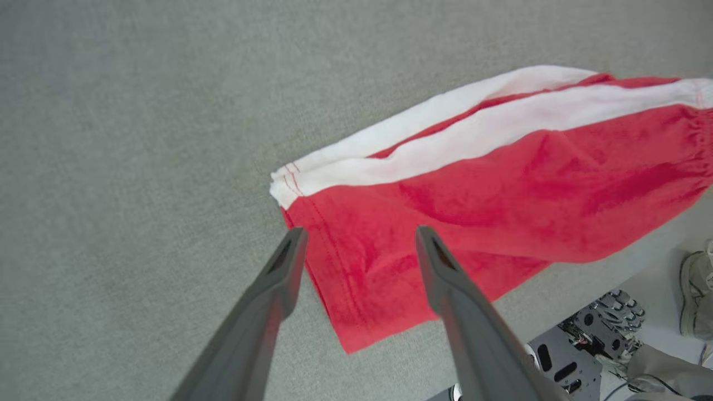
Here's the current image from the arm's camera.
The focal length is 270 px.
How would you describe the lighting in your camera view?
Soft and fairly even
How far away from the viewer does the red-and-white garment near (x=501, y=183) sit?
187 millimeters
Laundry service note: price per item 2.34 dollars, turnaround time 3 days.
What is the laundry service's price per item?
2.34 dollars
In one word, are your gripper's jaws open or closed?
Open
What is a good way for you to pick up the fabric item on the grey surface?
Pinch an edge and lift gently
